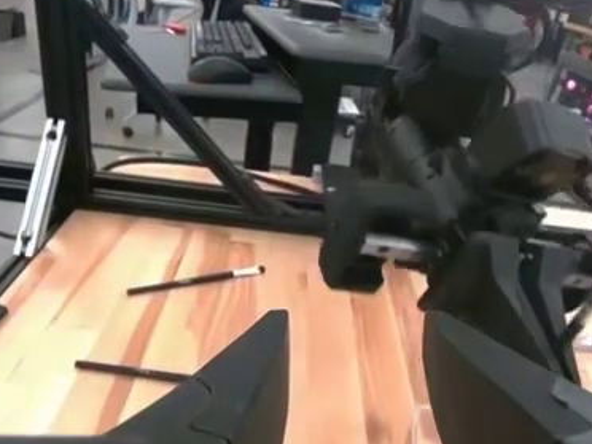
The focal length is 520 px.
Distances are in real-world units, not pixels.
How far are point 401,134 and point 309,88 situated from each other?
64.9cm

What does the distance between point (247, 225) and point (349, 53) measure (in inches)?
18.41

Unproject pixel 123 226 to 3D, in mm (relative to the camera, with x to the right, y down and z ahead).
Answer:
(-196, 6, 592)

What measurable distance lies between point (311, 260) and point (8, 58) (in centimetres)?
451.5

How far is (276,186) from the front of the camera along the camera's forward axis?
2.370 feet

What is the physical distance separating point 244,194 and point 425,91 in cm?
33.1

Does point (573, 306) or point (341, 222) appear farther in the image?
point (573, 306)

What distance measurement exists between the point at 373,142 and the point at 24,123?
322.4cm

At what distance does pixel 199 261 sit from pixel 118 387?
0.185 metres

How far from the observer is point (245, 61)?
1.022 m

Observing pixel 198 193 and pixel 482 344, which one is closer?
pixel 482 344

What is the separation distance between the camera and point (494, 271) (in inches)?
9.37

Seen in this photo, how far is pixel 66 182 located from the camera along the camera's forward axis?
1.928 ft

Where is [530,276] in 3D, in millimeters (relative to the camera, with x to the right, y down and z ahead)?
(118, 27, 255)

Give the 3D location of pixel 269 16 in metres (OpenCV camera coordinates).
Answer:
(-0.062, -0.488, 1.249)

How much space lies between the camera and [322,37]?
1.047 metres

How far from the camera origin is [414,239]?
0.265 metres

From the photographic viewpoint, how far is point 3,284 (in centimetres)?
47.3

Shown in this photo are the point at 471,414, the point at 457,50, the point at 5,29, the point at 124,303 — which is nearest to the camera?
the point at 471,414

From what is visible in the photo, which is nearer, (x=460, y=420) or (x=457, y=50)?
(x=460, y=420)

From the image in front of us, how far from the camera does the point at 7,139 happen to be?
9.421 ft

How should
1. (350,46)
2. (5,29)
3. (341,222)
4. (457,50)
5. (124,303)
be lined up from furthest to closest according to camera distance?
(5,29) → (350,46) → (124,303) → (457,50) → (341,222)

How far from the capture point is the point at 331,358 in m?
0.440
